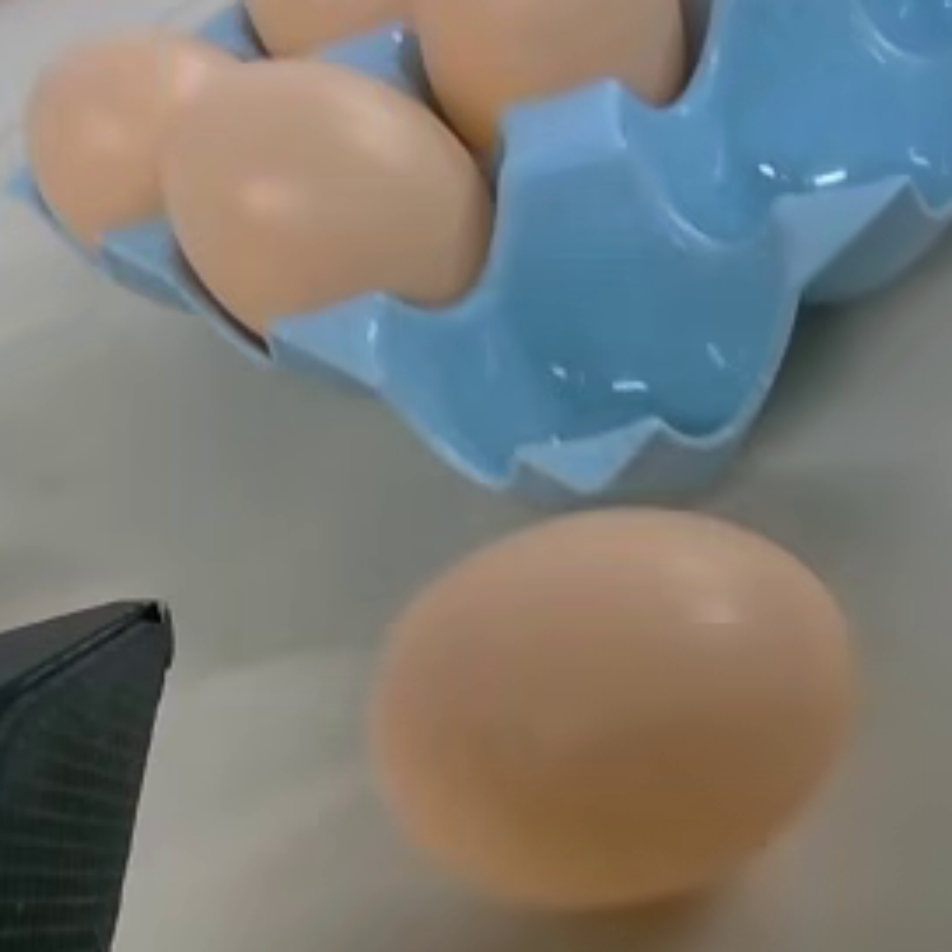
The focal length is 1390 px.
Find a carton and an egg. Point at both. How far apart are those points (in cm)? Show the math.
Carton: pixel (645, 285), depth ≈ 18.0 cm
Egg: pixel (617, 701), depth ≈ 12.1 cm
Offset across the image ≈ 4.9 cm
Depth offset = 18.0 - 12.1 = 5.9 cm
Straight-line distance = √(offset across the image² + depth offset²) = √(4.9² + 5.9²) = 7.7 cm
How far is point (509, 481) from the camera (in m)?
0.173
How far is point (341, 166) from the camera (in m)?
0.184
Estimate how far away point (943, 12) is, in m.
0.213
